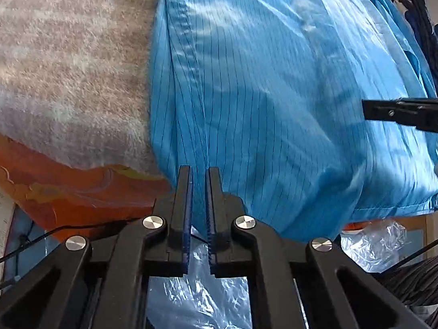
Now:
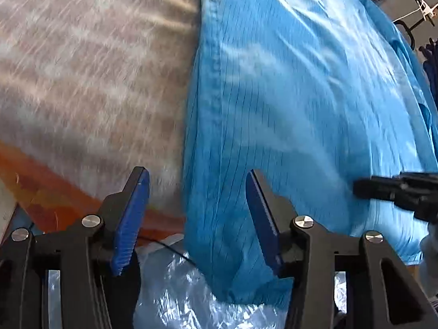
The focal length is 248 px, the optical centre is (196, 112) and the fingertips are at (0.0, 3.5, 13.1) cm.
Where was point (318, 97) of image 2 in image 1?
[294, 44]
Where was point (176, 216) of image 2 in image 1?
[154, 178]
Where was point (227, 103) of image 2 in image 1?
[202, 55]
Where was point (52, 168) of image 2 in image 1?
[27, 145]
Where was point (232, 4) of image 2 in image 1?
out of view
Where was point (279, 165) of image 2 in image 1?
[263, 109]
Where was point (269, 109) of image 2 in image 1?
[246, 57]
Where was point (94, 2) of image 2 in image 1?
out of view
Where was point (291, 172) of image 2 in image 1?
[277, 116]
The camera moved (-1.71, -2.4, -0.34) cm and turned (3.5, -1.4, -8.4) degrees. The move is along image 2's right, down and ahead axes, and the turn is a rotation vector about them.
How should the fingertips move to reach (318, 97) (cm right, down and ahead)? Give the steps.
Match in image 1: (294, 44)
Lens distortion: too large to triangulate
Depth ≈ 23.2 cm
Right of the camera ≈ 12.5 cm
Down from the camera ≈ -1.5 cm
From the fingertips = (right, down, depth) - fingertips = (12.5, -1.5, 23.2) - (0.0, 3.5, 13.1) = (12.5, -5.0, 10.1) cm
Would closing now pinch that exact spot? no
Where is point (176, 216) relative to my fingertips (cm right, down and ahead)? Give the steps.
Match in image 1: (154, 178)
Lens distortion: too large to triangulate
Depth ≈ 16.0 cm
Right of the camera ≈ -1.4 cm
Down from the camera ≈ 7.2 cm
From the fingertips = (right, down, depth) - fingertips = (-1.4, 7.2, 16.0) - (0.0, 3.5, 13.1) = (-1.4, 3.7, 2.9) cm
Would closing now pinch that exact spot? no
